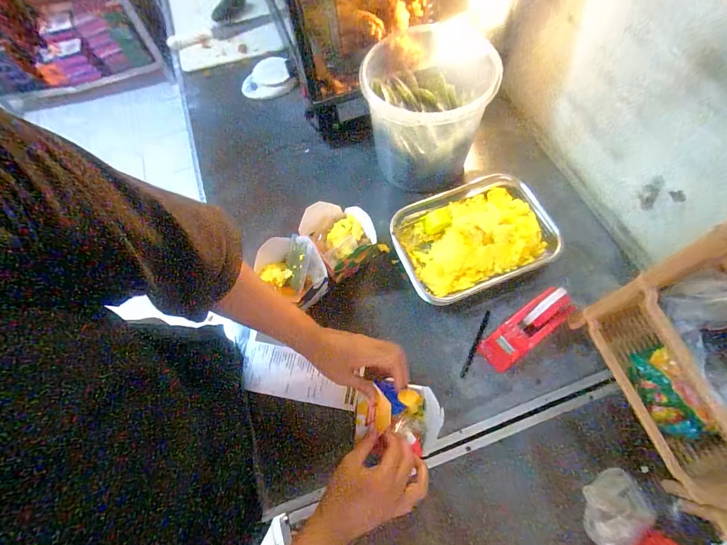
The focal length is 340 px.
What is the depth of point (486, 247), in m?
0.652
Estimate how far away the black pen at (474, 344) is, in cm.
62.4
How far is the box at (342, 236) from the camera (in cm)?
68.3
